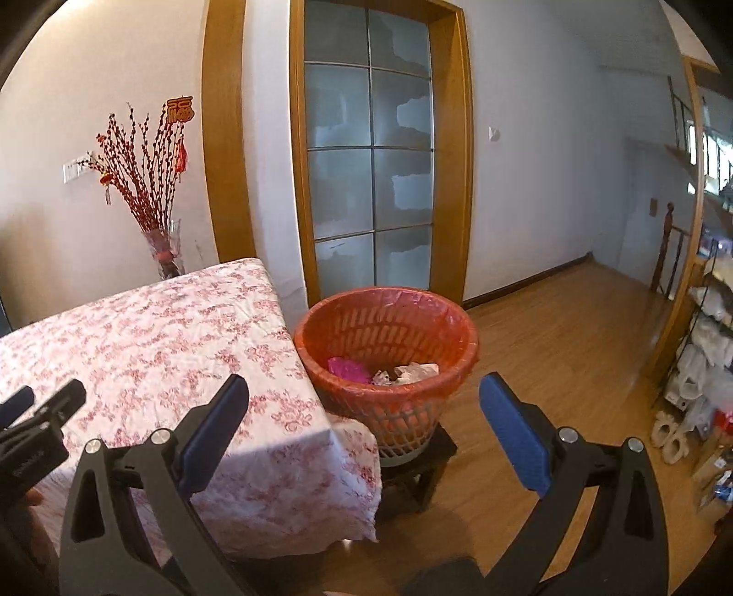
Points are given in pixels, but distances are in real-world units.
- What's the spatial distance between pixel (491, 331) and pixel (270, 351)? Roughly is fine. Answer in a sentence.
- I'd say 1612 millimetres.
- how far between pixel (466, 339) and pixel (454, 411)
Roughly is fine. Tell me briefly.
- About 883 millimetres.
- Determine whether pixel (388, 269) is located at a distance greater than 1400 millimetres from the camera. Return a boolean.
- true
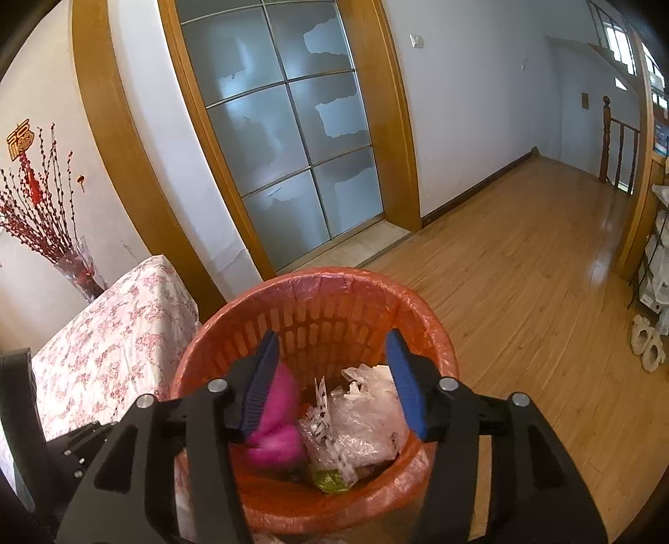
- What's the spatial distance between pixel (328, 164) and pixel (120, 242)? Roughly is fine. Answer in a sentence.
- I'd say 1146 millimetres.
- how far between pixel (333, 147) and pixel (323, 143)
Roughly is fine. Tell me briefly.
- About 75 millimetres.
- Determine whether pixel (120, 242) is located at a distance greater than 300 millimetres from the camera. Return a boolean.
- true
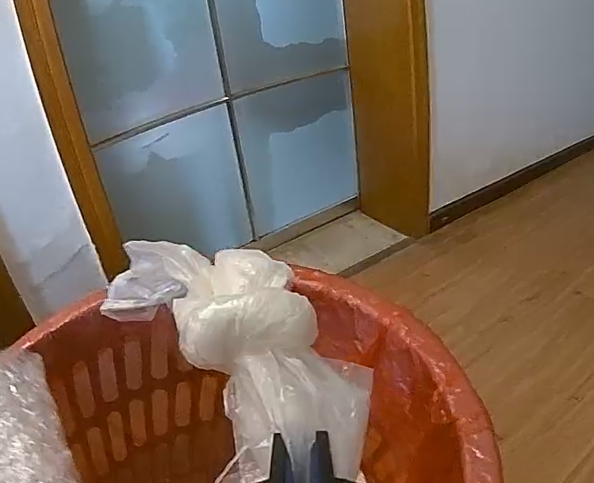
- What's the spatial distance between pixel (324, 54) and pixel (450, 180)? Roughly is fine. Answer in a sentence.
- I'd say 614 millimetres.
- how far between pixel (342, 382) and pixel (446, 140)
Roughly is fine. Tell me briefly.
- About 1572 millimetres.
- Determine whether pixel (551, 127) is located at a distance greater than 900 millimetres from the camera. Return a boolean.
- true
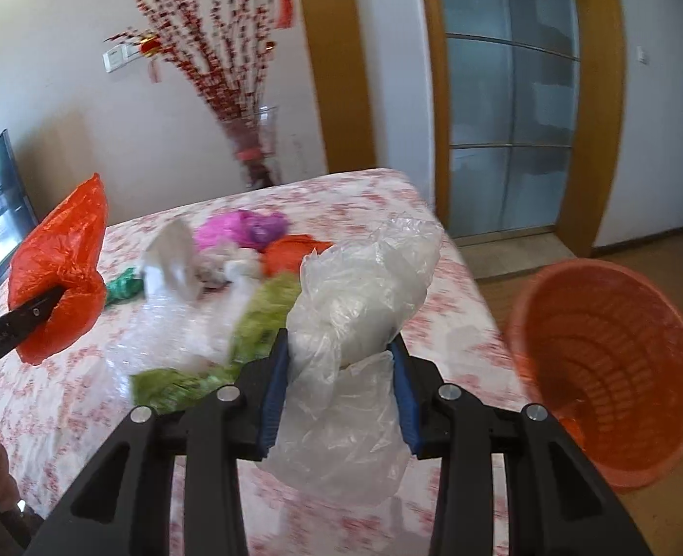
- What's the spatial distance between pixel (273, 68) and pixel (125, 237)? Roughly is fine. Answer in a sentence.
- I'd say 605 millimetres.
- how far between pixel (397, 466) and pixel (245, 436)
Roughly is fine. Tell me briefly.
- About 68 millimetres.
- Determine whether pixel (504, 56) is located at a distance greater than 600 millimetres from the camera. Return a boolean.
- true
